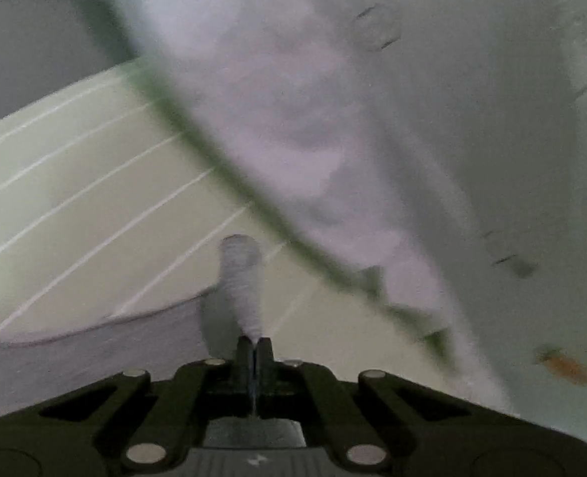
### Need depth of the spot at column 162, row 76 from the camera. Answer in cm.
22.8 cm.

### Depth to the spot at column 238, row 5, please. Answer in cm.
20.4 cm.

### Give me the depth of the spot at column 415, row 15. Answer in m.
0.188 m.

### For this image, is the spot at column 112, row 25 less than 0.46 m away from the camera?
Yep.

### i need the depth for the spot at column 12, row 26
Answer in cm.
23.7 cm.

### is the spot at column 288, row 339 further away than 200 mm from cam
Yep.

